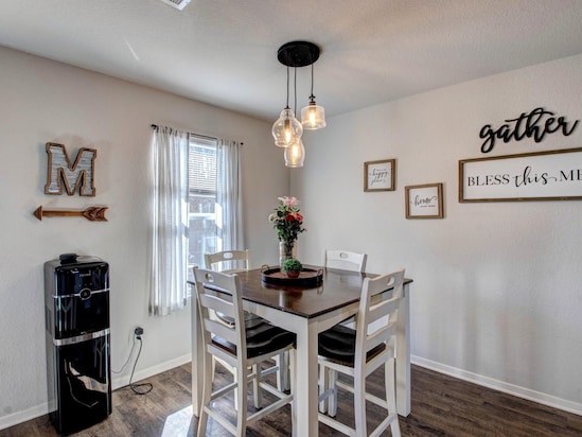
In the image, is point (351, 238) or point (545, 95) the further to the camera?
point (351, 238)

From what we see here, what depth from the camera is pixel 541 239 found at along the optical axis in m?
2.42

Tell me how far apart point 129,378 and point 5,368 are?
82 cm

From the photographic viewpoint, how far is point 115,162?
2542mm

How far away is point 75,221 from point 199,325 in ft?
3.91

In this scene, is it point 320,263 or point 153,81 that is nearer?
point 153,81

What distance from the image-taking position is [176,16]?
5.80 feet

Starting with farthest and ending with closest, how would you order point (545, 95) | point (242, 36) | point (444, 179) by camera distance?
point (444, 179)
point (545, 95)
point (242, 36)

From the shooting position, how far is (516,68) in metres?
2.47

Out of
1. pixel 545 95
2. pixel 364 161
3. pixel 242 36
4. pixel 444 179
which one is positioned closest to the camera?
pixel 242 36

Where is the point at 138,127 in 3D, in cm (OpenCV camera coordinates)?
(-127, -75, 268)

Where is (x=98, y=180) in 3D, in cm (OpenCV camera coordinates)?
(-147, -28, 245)

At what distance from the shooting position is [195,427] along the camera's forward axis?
2.06 metres

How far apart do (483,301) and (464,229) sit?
1.94ft

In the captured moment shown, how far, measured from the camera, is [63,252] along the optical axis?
2.27 m

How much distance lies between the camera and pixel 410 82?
2.72 metres

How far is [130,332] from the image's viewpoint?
2624mm

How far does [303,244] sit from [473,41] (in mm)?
2530

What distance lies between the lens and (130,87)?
2.64 meters

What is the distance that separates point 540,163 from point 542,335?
1.24 m

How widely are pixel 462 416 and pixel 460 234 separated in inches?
52.7

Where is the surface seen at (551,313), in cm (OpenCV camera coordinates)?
(185, 68, 239)

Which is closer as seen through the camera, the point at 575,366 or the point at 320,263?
the point at 575,366
